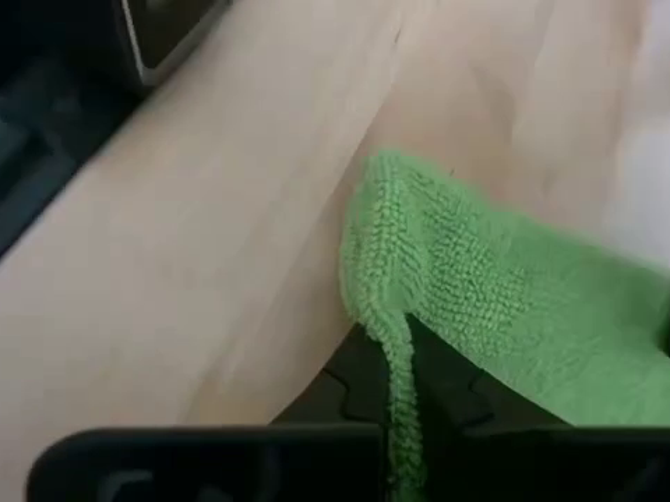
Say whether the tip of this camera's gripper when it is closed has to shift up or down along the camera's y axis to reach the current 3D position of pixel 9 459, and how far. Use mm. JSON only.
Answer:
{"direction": "down", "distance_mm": 23}

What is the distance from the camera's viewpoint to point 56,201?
4.39 inches

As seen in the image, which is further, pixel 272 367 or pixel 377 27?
pixel 377 27

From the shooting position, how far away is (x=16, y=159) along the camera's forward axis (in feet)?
0.364

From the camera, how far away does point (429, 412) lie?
7.5 centimetres

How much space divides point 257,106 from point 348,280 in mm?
59

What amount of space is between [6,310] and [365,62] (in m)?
0.123

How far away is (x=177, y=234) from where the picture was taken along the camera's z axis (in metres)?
0.117

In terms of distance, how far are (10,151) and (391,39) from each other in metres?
0.120

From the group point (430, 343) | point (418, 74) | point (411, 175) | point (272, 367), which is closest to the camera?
point (430, 343)

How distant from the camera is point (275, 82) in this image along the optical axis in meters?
0.140

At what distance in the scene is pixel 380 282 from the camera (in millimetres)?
113

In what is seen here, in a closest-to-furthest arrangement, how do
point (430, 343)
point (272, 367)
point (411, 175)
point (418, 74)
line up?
point (430, 343), point (272, 367), point (411, 175), point (418, 74)

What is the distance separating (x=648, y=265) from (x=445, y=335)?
93 millimetres

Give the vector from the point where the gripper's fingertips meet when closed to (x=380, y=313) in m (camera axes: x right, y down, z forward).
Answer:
(-0.005, -0.005, -0.003)

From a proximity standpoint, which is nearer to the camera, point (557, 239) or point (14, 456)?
point (14, 456)

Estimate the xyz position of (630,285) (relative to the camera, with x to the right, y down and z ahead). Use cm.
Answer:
(10.2, 1.2, 15.2)

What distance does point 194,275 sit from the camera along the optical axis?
0.377ft

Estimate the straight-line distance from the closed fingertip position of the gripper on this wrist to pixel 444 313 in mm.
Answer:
27

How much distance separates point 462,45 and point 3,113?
147mm

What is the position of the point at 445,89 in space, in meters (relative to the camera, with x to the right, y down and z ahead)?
(0.040, -0.057, 0.160)

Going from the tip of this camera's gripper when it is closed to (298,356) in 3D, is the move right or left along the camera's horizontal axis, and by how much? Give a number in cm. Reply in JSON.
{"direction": "left", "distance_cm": 2.5}

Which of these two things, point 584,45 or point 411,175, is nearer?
point 411,175

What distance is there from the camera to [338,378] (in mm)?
72

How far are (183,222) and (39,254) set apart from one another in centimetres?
3.2

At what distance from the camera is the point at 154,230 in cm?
11.6

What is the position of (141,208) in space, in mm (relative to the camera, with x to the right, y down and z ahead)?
(-48, -11, 116)
